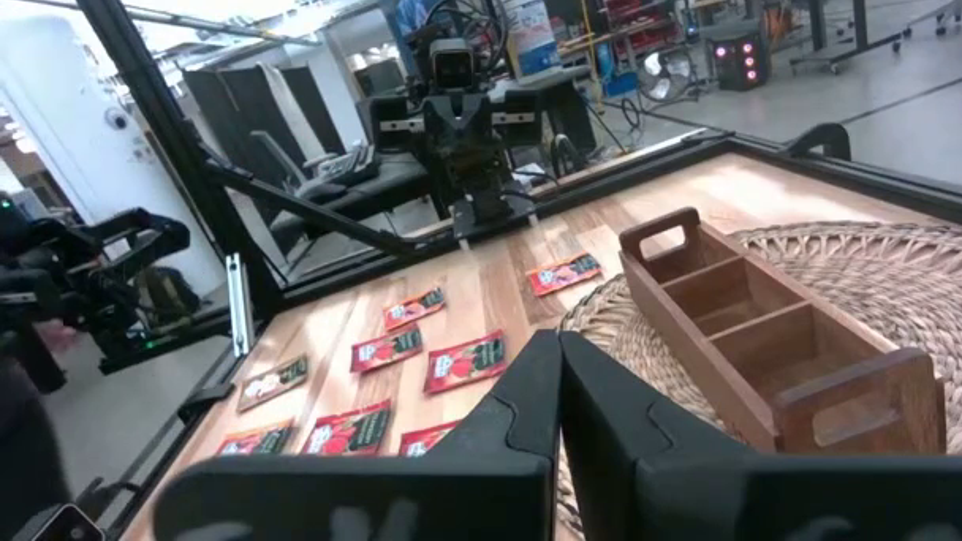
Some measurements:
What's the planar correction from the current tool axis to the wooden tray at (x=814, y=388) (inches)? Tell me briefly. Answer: Shift 4.9 in to the right and 3.0 in down.
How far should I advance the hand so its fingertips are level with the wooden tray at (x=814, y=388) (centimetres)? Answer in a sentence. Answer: The wooden tray at (x=814, y=388) lies ahead of the gripper tips, along the gripper axis, by 9.4 cm.
